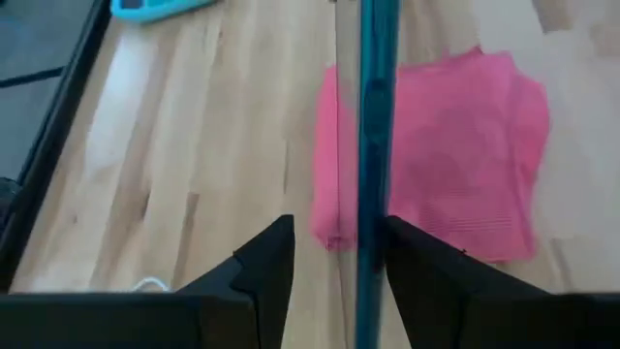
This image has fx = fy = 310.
Q1. Of pixel column 45, row 191 and pixel column 414, row 94, which lies nearer to the camera?
A1. pixel column 414, row 94

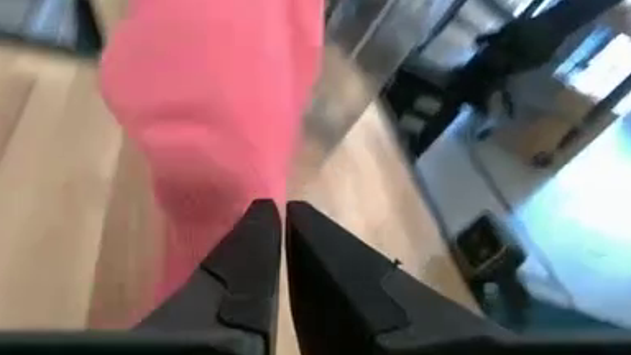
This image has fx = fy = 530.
Q2. Of pixel column 71, row 316 and pixel column 344, row 135, which lies nearer to the camera?
A2. pixel column 71, row 316

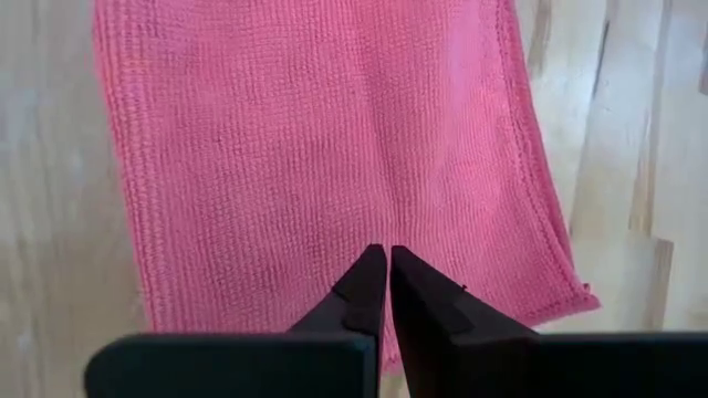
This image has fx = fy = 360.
Q3. Of pixel column 632, row 137 and pixel column 74, row 265, which lies nearer to the camera?
A3. pixel column 74, row 265

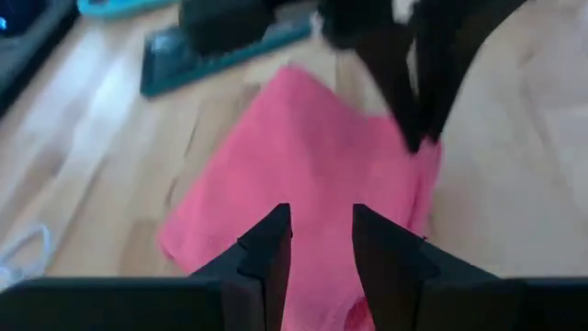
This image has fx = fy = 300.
Q4. Of pixel column 91, row 241 and pixel column 546, row 128, which lies nearer to the camera?
A4. pixel column 546, row 128

